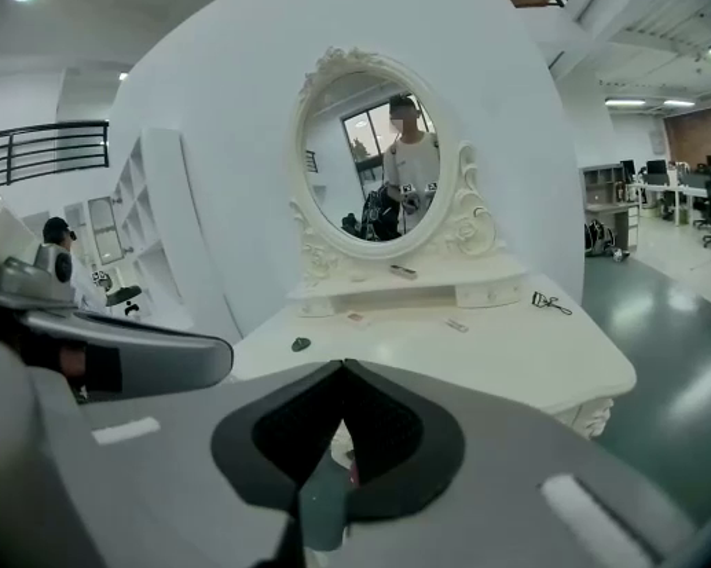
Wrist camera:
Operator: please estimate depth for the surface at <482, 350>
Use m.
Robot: 0.369 m
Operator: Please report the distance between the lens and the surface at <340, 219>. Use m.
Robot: 0.701 m
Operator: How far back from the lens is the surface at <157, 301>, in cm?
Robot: 116.8 cm
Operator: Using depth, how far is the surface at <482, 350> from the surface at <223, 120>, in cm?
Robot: 127.9 cm
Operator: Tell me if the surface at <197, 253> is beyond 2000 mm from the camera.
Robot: no
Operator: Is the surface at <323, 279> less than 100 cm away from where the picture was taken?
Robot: yes
